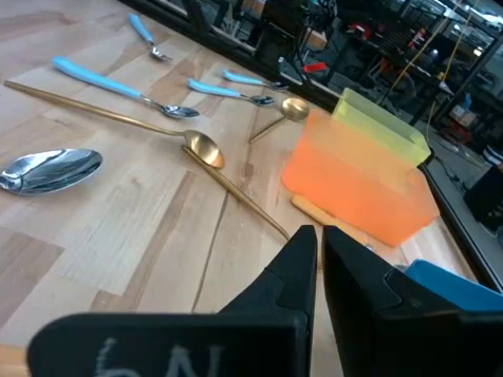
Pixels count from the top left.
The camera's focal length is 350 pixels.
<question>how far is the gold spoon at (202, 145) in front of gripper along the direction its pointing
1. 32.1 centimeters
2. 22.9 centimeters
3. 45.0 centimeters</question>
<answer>2.</answer>
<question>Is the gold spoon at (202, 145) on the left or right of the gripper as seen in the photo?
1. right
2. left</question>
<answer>2.</answer>
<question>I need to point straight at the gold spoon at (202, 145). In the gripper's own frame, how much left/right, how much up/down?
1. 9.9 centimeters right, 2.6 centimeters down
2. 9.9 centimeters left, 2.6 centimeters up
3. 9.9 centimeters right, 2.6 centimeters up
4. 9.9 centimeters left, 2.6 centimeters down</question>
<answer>4.</answer>
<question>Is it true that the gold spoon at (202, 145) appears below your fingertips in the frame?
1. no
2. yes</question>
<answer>1.</answer>
